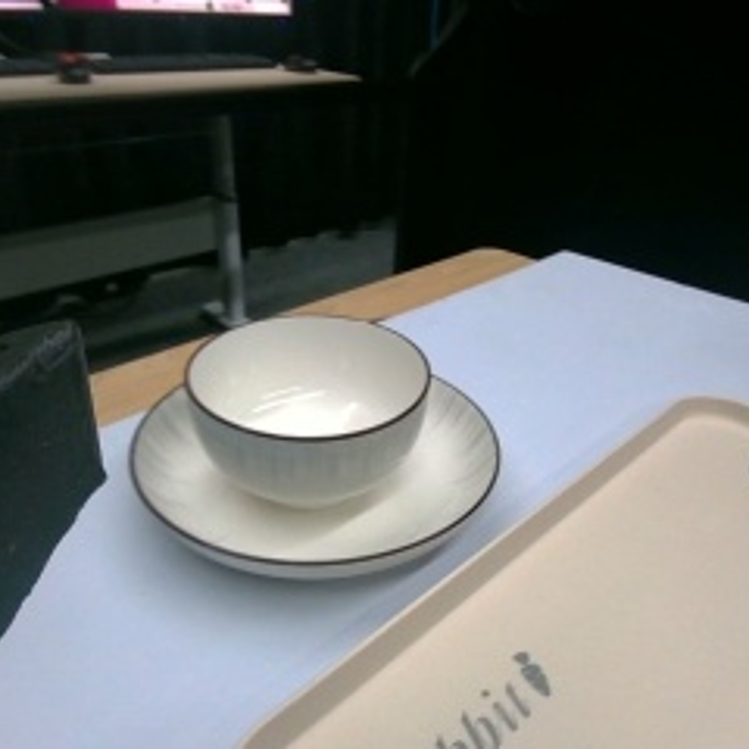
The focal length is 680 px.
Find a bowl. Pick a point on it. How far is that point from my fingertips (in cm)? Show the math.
Where the fingertips would meet: pixel (435, 419), depth ≈ 11.4 cm
Bowl: pixel (307, 385), depth ≈ 37.3 cm
Forward = object depth - fingertip depth = 37.3 - 11.4 = 25.9 cm
Right of the fingertips ≈ -4.8 cm
Down from the fingertips ≈ -0.2 cm
Distance = sqrt(forward^2 + right^2 + down^2) = sqrt(25.9^2 + (-4.8)^2 + (-0.2)^2) = 26.3 cm
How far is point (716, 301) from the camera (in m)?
0.614
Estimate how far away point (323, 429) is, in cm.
37.7
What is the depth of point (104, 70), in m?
1.372
